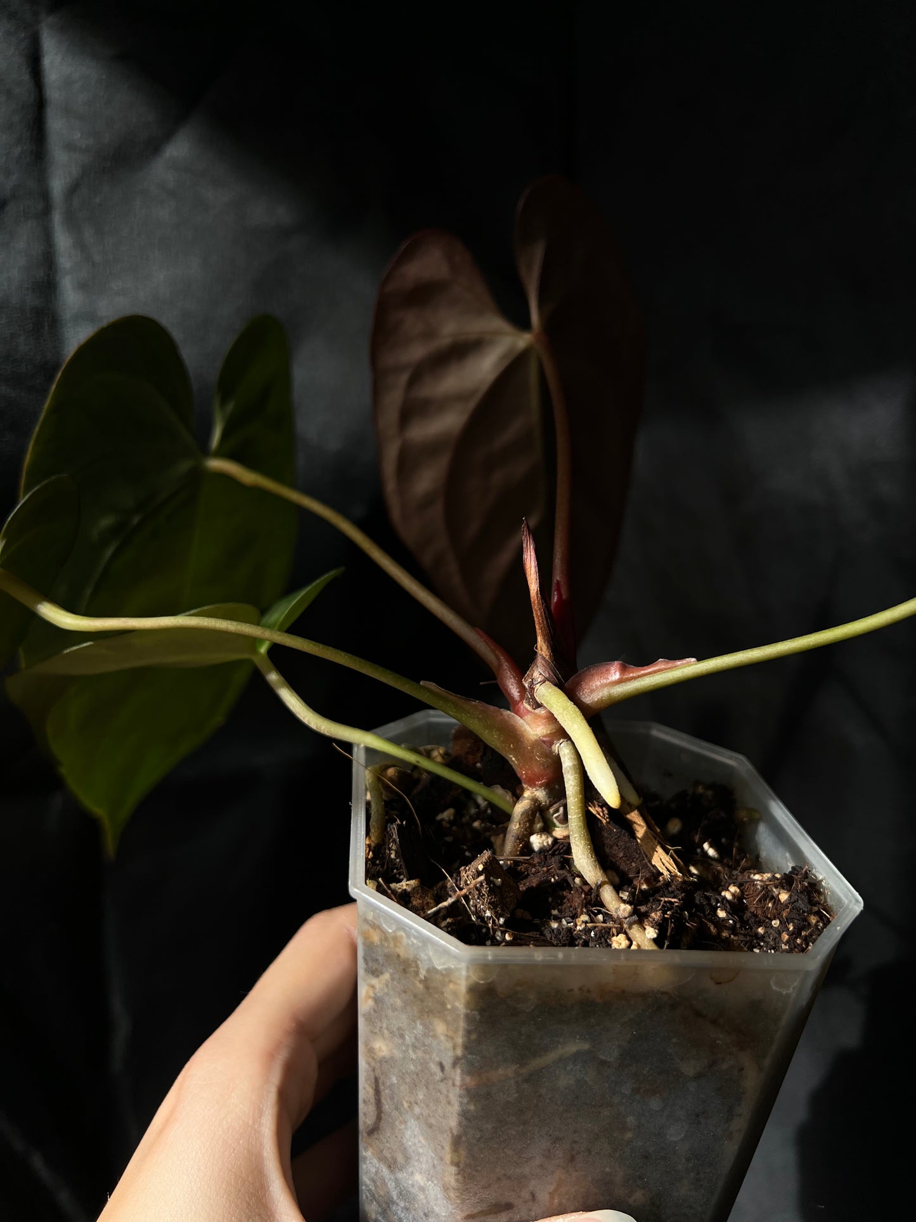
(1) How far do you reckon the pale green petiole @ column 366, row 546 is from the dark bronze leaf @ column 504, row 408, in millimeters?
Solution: About 49 mm
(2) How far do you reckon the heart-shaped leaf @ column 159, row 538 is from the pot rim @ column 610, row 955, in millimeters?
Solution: About 135 mm
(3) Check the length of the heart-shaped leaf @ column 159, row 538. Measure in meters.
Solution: About 0.111 m
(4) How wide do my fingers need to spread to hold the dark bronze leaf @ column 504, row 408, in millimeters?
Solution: About 56 mm
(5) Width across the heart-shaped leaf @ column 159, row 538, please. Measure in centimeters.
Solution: About 6.1 cm
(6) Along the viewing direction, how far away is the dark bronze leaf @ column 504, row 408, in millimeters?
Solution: About 257 mm
